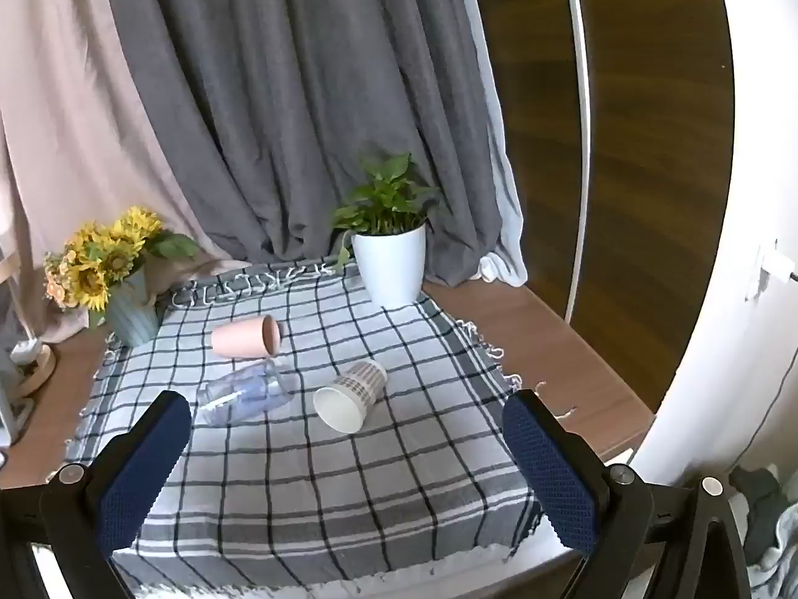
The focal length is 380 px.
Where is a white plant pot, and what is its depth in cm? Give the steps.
Position in the image: (393, 260)
Edge pixels: (360, 273), (423, 264)
Apparent size = sqrt((423 - 360)^2 + (273 - 264)^2) = 64 px
True size ≈ 11.9 cm
Distance = focal length * true size / apparent size = 380 * 11.9 / 64 = 70.7 cm
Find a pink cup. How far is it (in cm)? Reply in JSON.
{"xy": [253, 338], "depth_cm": 60.0}
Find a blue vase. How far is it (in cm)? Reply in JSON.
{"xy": [130, 313], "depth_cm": 67.8}
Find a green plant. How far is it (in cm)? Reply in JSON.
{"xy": [389, 205], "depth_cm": 61.4}
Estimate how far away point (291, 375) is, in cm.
58.3
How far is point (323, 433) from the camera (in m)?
0.47
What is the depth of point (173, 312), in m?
0.82
